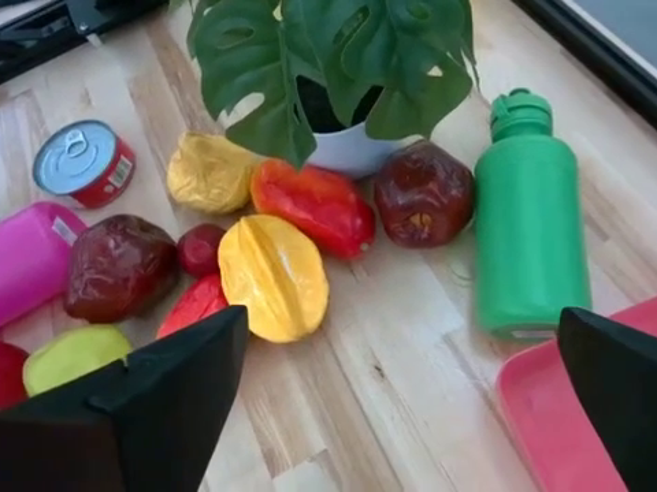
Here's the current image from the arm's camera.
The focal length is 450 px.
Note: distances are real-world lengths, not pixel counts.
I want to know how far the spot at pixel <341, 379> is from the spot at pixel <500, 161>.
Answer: Going straight from the spot at pixel <341, 379> to the spot at pixel <500, 161> covers 7.7in.
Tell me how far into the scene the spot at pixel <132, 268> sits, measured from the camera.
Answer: The distance between the camera and the spot at pixel <132, 268> comes out to 13.6in.
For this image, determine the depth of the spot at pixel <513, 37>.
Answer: In this image, the depth of the spot at pixel <513, 37> is roughly 16.9in.
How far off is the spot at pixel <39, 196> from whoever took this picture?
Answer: The photo places the spot at pixel <39, 196> at a depth of 18.9in.
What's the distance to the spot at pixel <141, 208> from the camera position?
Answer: The depth at the spot at pixel <141, 208> is 17.4in.
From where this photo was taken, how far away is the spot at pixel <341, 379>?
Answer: The camera sees the spot at pixel <341, 379> at a depth of 13.1in.
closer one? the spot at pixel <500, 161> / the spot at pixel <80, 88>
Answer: When the spot at pixel <500, 161> and the spot at pixel <80, 88> are compared by distance to the camera, the closer is the spot at pixel <500, 161>.
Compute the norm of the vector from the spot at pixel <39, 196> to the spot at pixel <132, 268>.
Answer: A string stretched from the spot at pixel <39, 196> to the spot at pixel <132, 268> would measure 8.4in.
